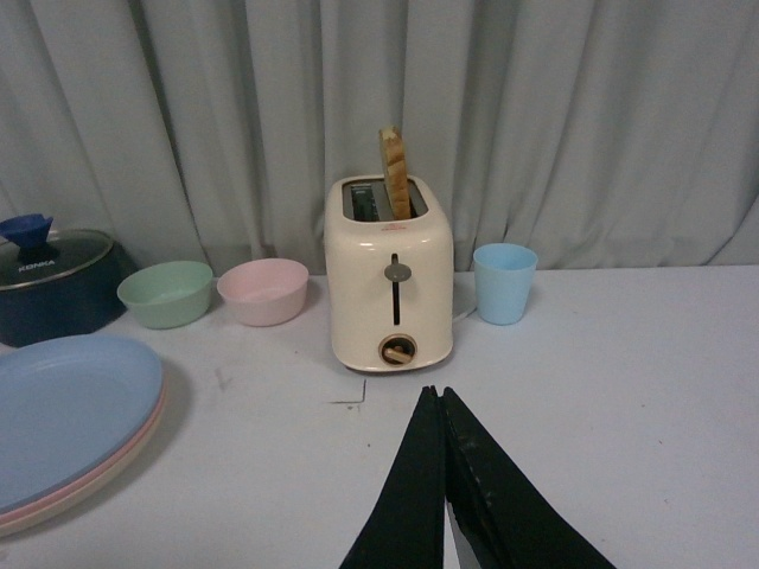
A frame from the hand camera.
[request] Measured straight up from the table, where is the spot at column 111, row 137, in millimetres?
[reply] Approx. 220 mm.
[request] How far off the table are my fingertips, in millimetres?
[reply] Approx. 271 mm.
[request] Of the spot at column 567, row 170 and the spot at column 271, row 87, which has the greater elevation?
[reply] The spot at column 271, row 87.
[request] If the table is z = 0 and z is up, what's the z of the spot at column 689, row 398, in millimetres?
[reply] Approx. 0 mm.
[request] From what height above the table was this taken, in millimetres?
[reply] Approx. 341 mm.
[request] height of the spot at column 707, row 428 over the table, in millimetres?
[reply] Approx. 0 mm.
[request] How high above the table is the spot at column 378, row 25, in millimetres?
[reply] Approx. 332 mm.
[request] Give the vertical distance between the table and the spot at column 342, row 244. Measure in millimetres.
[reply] Approx. 153 mm.
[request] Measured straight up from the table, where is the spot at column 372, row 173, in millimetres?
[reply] Approx. 163 mm.
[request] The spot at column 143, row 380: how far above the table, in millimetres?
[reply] Approx. 19 mm.
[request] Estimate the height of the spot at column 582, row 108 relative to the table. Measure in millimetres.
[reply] Approx. 238 mm.
